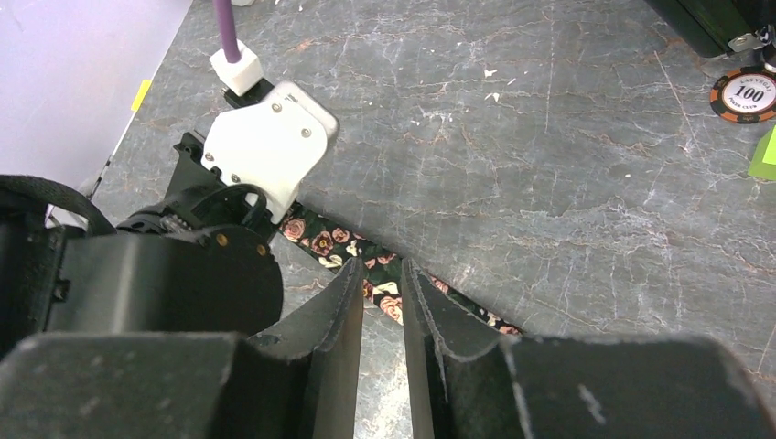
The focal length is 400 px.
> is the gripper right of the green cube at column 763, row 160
no
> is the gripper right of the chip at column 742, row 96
no
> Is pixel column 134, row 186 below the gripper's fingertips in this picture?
no
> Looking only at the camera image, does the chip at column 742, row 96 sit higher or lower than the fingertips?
higher
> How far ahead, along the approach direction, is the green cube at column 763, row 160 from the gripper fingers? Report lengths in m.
0.090
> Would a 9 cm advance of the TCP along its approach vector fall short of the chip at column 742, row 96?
yes
